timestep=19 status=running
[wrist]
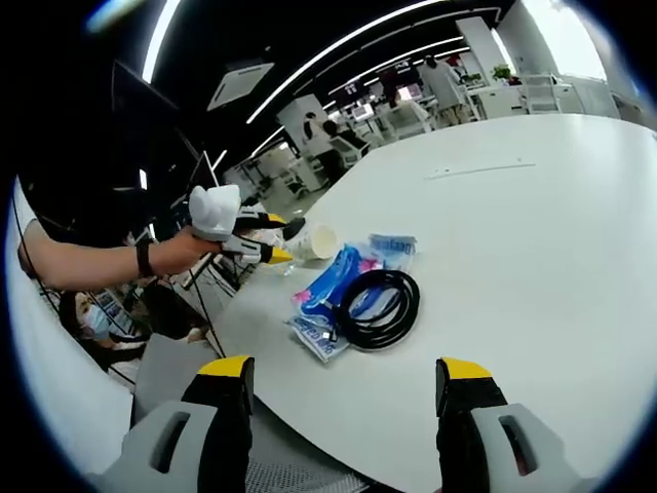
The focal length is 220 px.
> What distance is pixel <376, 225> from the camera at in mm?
450 mm
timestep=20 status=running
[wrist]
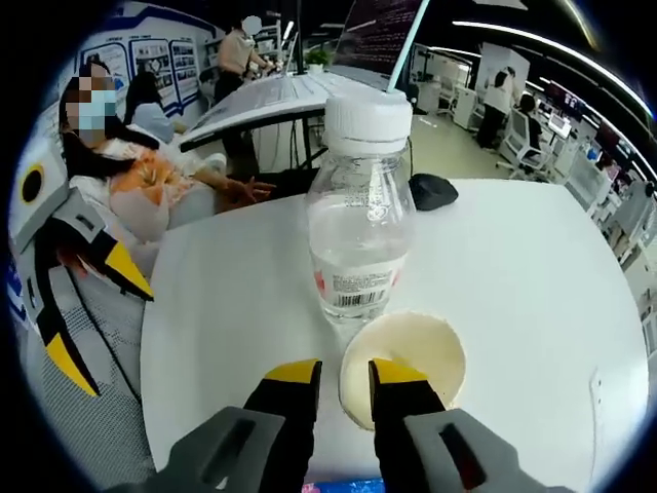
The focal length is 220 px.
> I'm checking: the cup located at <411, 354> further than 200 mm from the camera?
nope
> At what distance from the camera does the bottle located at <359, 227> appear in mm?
89 mm
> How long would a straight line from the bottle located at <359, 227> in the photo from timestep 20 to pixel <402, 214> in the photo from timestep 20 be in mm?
22 mm
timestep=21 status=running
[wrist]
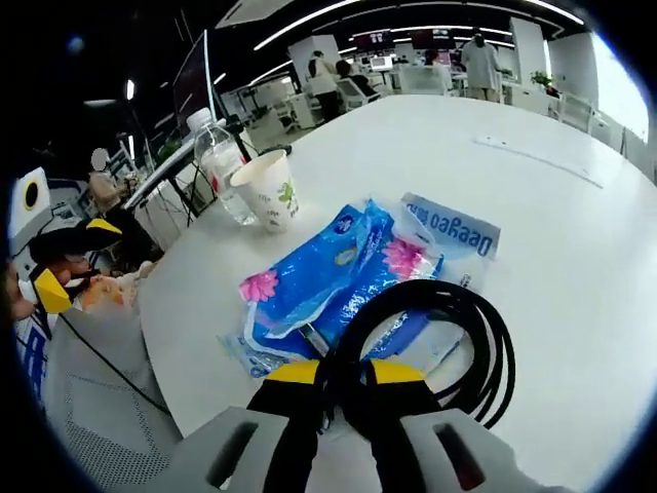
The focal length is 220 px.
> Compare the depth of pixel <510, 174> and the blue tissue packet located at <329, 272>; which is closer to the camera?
the blue tissue packet located at <329, 272>
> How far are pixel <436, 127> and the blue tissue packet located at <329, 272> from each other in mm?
430 mm
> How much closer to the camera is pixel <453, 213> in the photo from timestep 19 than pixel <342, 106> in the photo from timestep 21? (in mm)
2258 mm
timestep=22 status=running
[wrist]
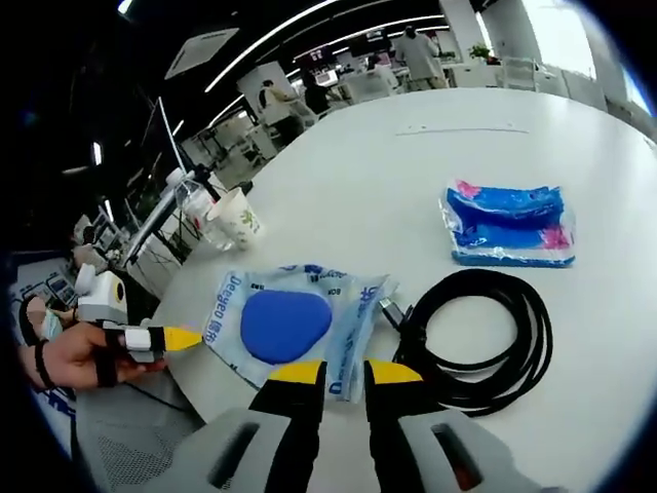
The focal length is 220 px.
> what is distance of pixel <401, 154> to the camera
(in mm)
334 mm
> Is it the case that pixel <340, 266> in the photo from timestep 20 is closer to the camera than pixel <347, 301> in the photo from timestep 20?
yep
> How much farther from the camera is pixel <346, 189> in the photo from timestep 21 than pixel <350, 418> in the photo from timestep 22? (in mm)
157 mm
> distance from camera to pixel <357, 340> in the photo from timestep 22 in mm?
145 mm
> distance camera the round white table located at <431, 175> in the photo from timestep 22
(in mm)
265 mm
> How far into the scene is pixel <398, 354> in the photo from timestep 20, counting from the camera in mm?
112 mm
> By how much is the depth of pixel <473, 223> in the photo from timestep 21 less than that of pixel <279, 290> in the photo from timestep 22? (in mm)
78 mm
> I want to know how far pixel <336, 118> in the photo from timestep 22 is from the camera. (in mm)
779 mm
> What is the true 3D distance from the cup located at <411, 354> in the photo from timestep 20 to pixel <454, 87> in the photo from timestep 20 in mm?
4227 mm
